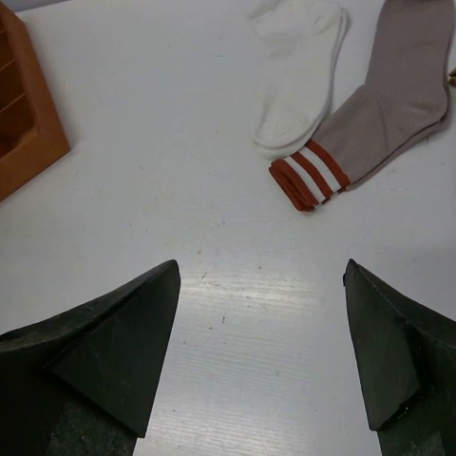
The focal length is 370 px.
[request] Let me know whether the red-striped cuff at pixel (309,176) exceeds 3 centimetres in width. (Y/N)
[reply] Y
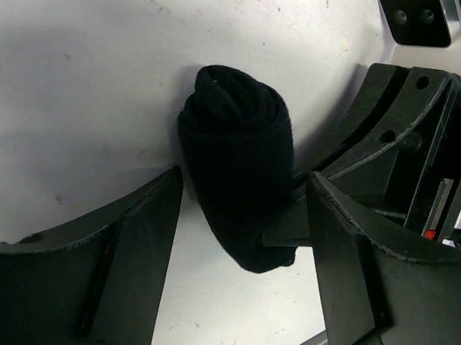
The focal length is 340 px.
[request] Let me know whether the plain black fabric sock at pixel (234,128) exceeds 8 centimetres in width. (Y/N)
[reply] N
